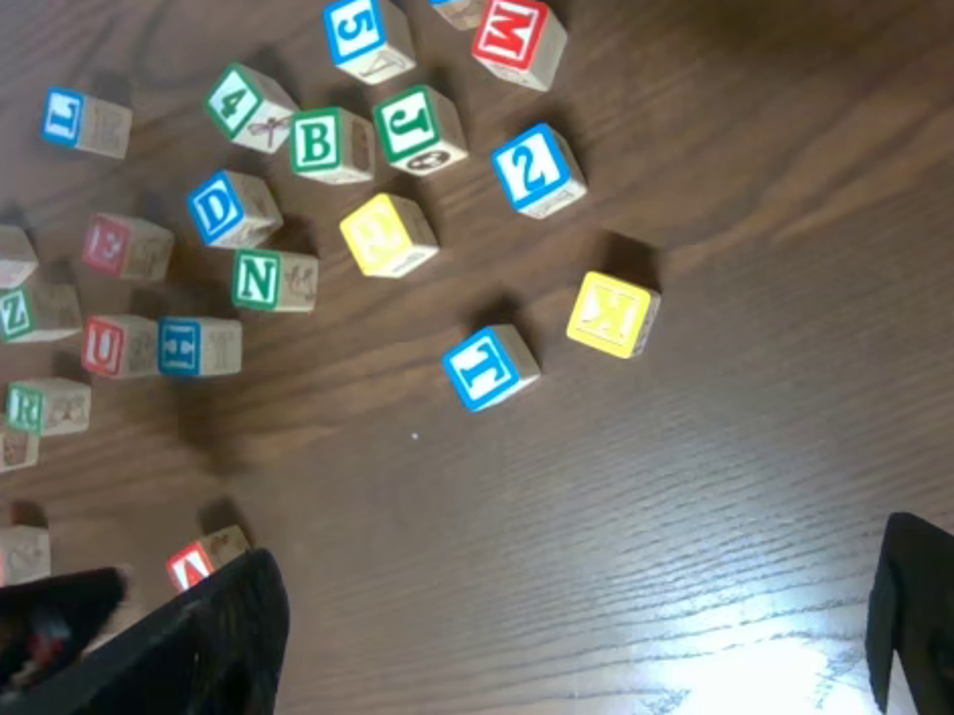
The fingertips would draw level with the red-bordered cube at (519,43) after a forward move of 0.246 m.
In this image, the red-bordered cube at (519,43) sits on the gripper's left.
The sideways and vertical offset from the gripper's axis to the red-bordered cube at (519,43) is 0.020 m to the left and 0.073 m up.
